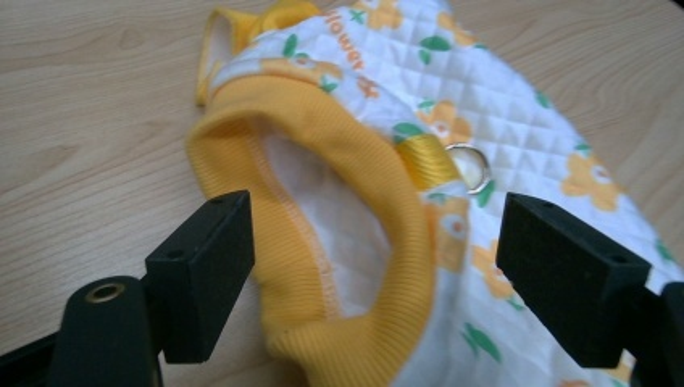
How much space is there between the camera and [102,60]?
0.167 meters

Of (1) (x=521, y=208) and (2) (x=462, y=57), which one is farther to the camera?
(2) (x=462, y=57)

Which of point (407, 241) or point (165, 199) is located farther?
point (165, 199)

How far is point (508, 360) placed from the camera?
11.1 cm

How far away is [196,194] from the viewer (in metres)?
0.144

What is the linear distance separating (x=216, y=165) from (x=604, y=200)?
154 mm

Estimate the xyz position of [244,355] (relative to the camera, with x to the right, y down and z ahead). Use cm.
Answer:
(-3.4, 5.6, 12.0)

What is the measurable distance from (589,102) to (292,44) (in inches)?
7.52

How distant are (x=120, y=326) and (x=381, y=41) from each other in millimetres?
156

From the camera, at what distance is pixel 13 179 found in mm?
134

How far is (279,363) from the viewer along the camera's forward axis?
12.1 cm

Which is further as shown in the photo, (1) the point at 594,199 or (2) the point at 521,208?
(1) the point at 594,199

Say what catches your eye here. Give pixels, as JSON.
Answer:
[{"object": "metal ring", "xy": [468, 168]}]

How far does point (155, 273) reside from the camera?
0.064 metres

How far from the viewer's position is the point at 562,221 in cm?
7.7

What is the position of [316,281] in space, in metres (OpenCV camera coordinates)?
(-0.009, 0.030, 0.120)

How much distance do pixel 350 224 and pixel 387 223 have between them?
1.5 centimetres

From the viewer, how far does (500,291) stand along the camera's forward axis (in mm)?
116
